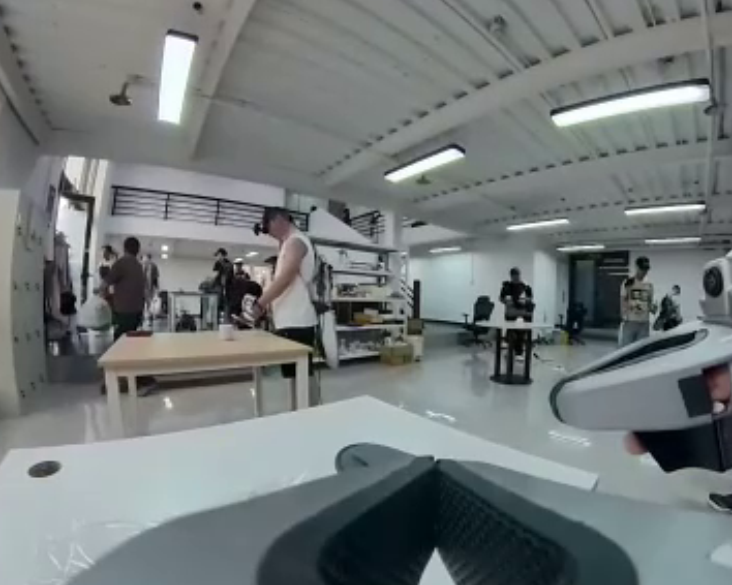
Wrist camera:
Input: Tell me how much more distant the surface at (532, 100) is than the surface at (168, 368). Roughly is fine.
Output: 4 ft
Input: depth from camera for the surface at (561, 238)
Roughly is fine.
Output: 17 ft
Input: Depth to the surface at (433, 371), please. Roughly is fine.
Output: 14 ft
Input: What distance separates the surface at (584, 315) from the camera? Roughly is fine.
Output: 16 ft
Input: Which is nearer to the camera, would you say: the surface at (486, 220) or the surface at (416, 75)?
Output: The surface at (416, 75)
